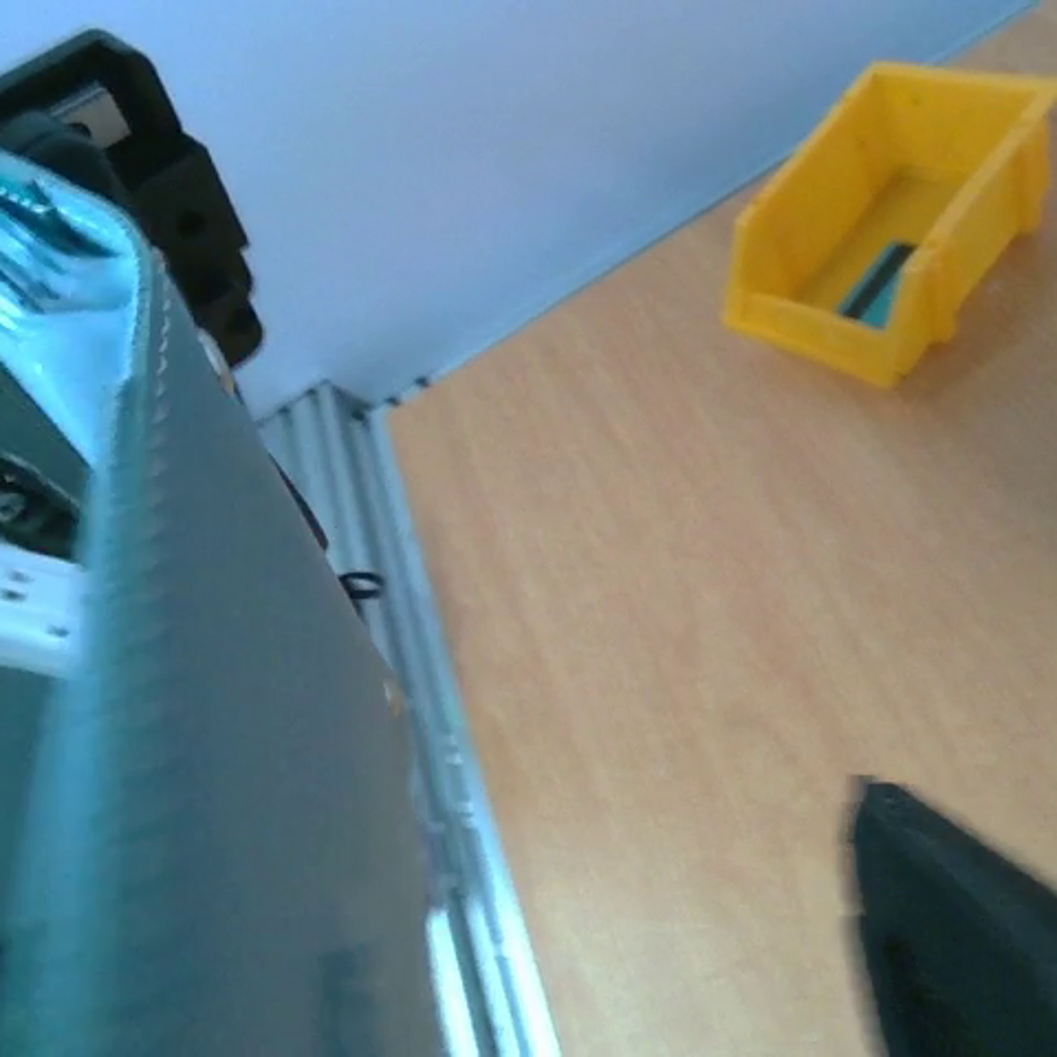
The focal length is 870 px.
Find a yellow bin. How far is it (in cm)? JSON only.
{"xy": [879, 225], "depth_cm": 55.7}
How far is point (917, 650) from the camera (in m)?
0.417
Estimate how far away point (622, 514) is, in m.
0.538
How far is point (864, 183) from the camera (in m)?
0.556
